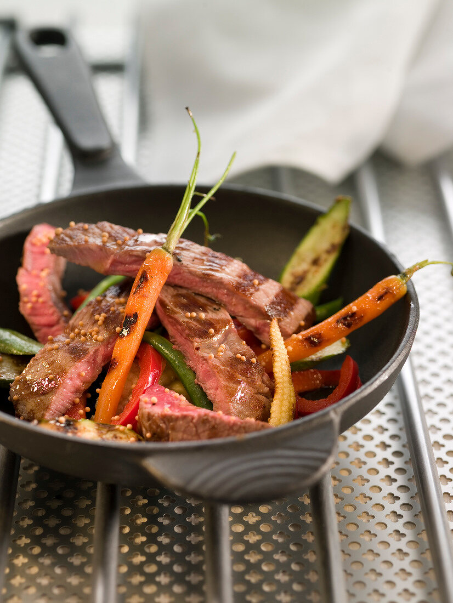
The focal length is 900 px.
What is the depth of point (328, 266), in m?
0.523
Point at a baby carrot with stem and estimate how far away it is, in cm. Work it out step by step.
Location: (147, 294)
Opposite edges: (96, 419), (193, 118)
Span in the image = √((193 − 96)² + (419 − 118)²) = 316 px
Actual span ≈ 15.7 cm
Depth = focal length × actual span / span in the image = 900 × 15.7 / 316 = 44.7 cm
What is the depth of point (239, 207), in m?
0.563
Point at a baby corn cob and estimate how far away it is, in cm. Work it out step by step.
Location: (280, 380)
Opposite edges: (276, 318), (283, 424)
Span in the image = √((283 − 276)² + (424 − 318)²) = 106 px
Actual span ≈ 5.1 cm
Depth = focal length × actual span / span in the image = 900 × 5.1 / 106 = 43.3 cm
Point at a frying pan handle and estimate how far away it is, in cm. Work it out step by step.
Location: (252, 463)
Opposite edges: (158, 479), (335, 448)
Span in the image = √((335 − 158)² + (479 − 448)²) = 180 px
Actual span ≈ 7.3 cm
Depth = focal length × actual span / span in the image = 900 × 7.3 / 180 = 36.5 cm
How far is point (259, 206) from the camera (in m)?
0.560
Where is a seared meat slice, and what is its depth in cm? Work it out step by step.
Location: (188, 274)
Opposite edges: (56, 229), (313, 316)
Span in the image = √((313 − 56)² + (316 − 229)²) = 271 px
Actual span ≈ 14.3 cm
Depth = focal length × actual span / span in the image = 900 × 14.3 / 271 = 47.5 cm
